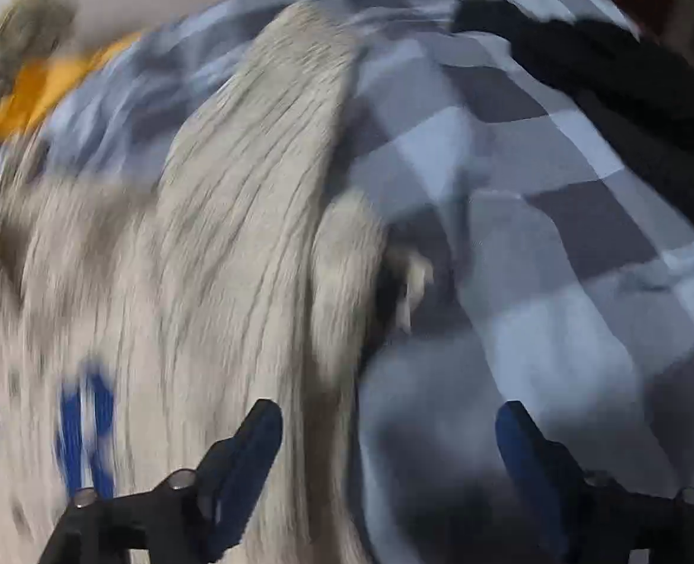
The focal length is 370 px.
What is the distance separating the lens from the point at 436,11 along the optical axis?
0.261 meters

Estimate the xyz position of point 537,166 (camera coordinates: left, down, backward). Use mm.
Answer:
(-110, -71, -187)

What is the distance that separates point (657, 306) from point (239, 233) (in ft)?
0.701

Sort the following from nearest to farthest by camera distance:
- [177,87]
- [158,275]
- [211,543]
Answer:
[211,543], [158,275], [177,87]

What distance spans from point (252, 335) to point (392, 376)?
0.059m

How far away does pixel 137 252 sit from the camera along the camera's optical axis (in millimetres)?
187

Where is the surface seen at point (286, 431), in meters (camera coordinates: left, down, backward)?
(0.022, 0.051, -0.119)

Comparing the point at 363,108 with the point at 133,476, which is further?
the point at 363,108

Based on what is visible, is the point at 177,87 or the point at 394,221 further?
the point at 177,87

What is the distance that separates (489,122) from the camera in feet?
0.651

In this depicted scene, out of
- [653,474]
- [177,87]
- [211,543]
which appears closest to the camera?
[211,543]

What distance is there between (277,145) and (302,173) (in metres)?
0.035

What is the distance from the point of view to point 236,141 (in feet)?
0.673

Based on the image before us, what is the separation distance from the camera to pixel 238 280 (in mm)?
154

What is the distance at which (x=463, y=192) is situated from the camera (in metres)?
0.183

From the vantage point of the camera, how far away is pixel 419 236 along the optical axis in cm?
17.0

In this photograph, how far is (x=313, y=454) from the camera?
0.121 meters

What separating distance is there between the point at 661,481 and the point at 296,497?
6.30 inches

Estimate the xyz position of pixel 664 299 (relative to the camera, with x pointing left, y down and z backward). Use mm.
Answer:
(-166, 5, -139)

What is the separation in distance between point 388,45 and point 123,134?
0.814 ft

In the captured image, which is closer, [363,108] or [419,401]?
[419,401]

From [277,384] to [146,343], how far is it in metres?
0.081

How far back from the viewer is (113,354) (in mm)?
165
